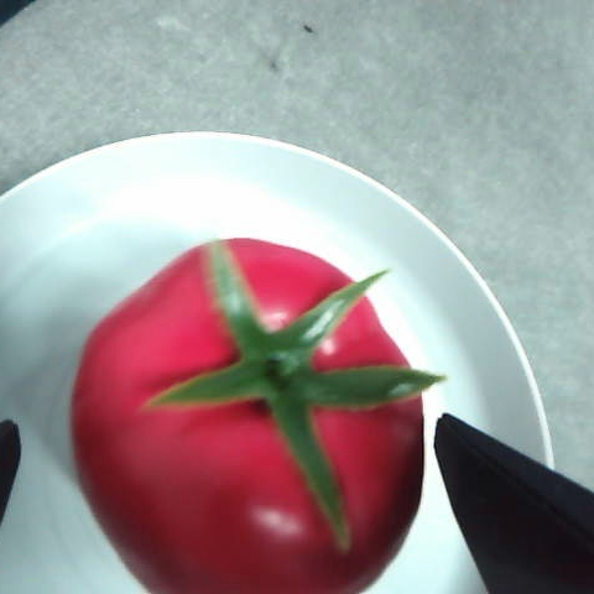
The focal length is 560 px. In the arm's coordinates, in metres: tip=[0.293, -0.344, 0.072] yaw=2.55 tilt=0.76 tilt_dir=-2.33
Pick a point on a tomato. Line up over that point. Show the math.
Tomato: at (246, 422)
Going straight down, the gripper lands at: (234, 432)
Offset right in the image ≈ -0.002 m
Offset up in the image ≈ -0.003 m
Image right, in the arm's axes = (cos(yaw), sin(yaw)) = (cos(2.55), sin(2.55)) = (-0.830, 0.558)
Image up, in the arm's axes = (-sin(yaw), cos(yaw)) = (-0.558, -0.830)
Move = offset right * image right + offset up * image up = -0.002 * (-0.830, 0.558) + (-0.003) * (-0.558, -0.830) = (0.003, 0.001) m
Target = tip + move = (0.293, -0.344) + (0.003, 0.001) = (0.296, -0.343) m
Length of the move = sqrt(0.003^2 + 0.001^2) = 0.003 m
Lined up to begin with (within 0.02 m)? 0.003 < 0.02, so yes
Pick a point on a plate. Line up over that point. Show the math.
Plate: at (10, 284)
Going straight down, the gripper lands at: (234, 432)
Offset right in the image ≈ -0.059 m
Offset up in the image ≈ 0.047 m
Image right, in the arm's axes = (cos(yaw), sin(yaw)) = (cos(2.55), sin(2.55)) = (-0.830, 0.558)
Image up, in the arm's axes = (-sin(yaw), cos(yaw)) = (-0.558, -0.830)
Move = offset right * image right + offset up * image up = -0.059 * (-0.830, 0.558) + 0.047 * (-0.558, -0.830) = (0.023, -0.072) m
Target = tip + move = (0.293, -0.344) + (0.023, -0.072) = (0.316, -0.416) m
Length of the move = sqrt(0.023^2 + (-0.072)^2) = 0.076 m
Lined up to begin with (within 0.02 m)? 0.076 >= 0.02, so no
